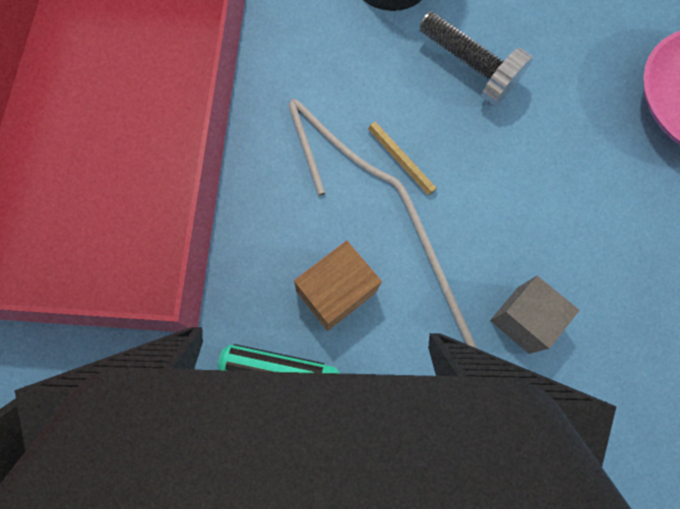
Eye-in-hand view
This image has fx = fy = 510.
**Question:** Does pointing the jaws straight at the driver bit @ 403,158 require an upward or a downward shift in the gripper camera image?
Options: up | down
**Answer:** up

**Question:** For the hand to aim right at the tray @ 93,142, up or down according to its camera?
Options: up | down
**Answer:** up

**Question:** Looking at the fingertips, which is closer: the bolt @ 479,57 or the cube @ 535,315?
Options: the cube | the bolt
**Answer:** the cube

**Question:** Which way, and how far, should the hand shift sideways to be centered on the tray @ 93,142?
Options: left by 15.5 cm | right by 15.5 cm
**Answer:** left by 15.5 cm

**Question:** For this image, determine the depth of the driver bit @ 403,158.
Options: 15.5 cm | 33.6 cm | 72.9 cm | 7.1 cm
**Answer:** 33.6 cm

